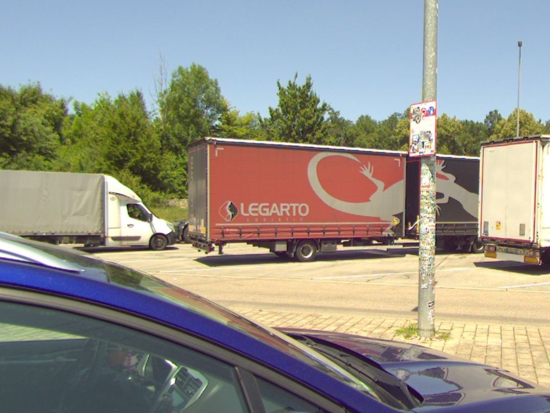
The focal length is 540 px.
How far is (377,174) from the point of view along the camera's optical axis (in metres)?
20.2

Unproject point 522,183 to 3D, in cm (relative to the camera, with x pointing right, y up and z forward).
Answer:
(740, 69, 1527)

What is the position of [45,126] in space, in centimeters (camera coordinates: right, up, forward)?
(-1668, 562, 4331)

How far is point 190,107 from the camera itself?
41.8 metres

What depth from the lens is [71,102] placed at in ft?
156

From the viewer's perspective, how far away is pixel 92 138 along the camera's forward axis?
41.8 m

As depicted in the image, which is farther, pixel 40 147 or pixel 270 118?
pixel 270 118

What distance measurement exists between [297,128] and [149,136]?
12259 millimetres

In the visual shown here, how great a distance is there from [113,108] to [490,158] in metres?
35.3

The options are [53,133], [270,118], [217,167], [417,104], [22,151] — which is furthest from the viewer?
[270,118]

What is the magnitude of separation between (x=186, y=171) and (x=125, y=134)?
21.0 meters

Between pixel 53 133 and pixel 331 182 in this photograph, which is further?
pixel 53 133

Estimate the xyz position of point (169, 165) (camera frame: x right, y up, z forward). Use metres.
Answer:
(-7.86, 2.95, 43.29)

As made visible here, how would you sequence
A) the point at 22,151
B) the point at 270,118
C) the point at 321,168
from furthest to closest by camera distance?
the point at 270,118, the point at 22,151, the point at 321,168

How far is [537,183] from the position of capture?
14914 mm

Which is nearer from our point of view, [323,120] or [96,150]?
[96,150]

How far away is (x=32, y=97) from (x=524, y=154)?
4312 centimetres

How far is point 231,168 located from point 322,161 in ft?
11.0

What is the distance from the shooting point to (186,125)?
43316 millimetres

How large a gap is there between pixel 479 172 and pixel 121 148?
91.5ft

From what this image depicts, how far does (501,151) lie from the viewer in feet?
52.9

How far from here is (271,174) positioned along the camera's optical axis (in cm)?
1865

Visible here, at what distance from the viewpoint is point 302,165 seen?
19091mm
